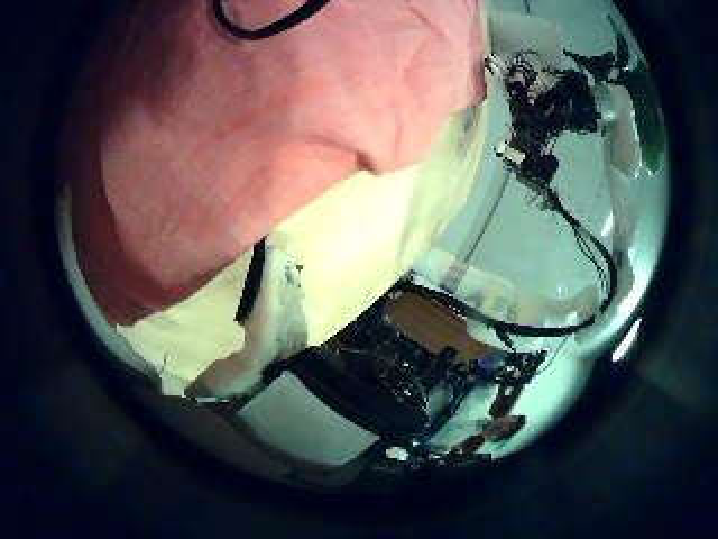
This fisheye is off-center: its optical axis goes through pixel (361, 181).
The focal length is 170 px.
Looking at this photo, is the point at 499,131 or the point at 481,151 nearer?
the point at 481,151

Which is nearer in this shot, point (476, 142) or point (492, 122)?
point (476, 142)

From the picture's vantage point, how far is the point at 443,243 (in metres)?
1.282

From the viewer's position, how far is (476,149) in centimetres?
44.6

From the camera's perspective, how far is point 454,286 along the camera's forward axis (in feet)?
1.164

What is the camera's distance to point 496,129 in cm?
80.0

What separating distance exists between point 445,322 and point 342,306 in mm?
1676

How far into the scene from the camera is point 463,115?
9.82 inches

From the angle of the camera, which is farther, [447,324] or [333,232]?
[447,324]

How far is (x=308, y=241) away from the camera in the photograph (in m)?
0.108

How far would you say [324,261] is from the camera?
128 millimetres

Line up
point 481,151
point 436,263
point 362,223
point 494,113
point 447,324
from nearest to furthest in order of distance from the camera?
point 362,223, point 436,263, point 481,151, point 494,113, point 447,324

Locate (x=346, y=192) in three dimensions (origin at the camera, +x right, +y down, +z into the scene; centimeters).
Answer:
(-1.0, 0.7, 11.7)

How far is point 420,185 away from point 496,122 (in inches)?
38.62

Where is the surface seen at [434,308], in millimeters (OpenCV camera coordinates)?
(685, 1198, 1286)

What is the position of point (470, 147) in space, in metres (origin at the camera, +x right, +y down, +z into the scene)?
(0.260, -0.084, 0.360)

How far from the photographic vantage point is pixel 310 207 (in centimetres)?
10.0

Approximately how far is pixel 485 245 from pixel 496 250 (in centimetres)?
9.6

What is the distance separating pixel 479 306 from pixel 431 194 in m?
0.336

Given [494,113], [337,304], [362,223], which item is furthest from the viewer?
[494,113]

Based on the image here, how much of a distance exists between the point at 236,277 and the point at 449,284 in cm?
46.4

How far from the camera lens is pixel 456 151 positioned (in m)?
0.280

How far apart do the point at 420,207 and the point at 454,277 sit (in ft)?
0.925
